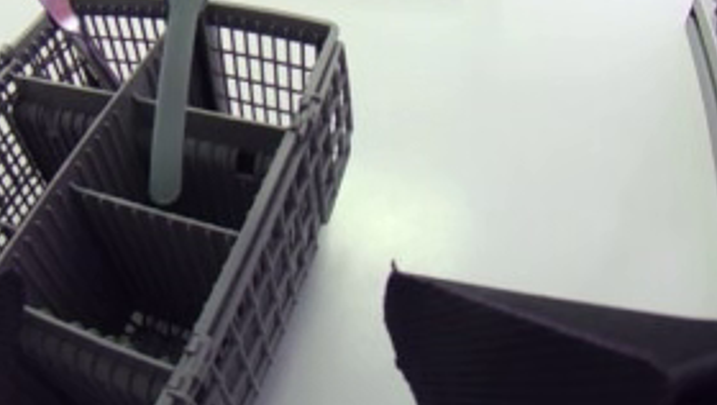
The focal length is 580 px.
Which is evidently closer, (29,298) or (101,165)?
(29,298)

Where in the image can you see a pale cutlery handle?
(183,78)

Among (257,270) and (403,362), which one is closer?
(403,362)

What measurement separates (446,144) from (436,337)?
0.280 metres

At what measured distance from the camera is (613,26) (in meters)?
0.454

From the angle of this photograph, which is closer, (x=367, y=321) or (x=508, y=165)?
(x=367, y=321)

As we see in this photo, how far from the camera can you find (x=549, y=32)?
1.451 feet

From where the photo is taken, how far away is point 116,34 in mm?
274

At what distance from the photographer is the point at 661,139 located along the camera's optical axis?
0.377 meters

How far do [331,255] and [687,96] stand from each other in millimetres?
314

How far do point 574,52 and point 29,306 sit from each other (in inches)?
16.14

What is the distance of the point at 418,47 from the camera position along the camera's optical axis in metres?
0.422

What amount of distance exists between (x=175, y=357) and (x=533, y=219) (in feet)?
0.691

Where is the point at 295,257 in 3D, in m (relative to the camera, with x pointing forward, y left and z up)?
(0.234, 0.025, -0.022)

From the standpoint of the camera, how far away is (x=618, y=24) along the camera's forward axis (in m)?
0.457

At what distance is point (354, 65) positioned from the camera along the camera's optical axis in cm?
40.8

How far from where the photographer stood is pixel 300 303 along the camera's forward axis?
0.294m

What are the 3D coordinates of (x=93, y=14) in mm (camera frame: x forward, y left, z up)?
(261, 132, 96)
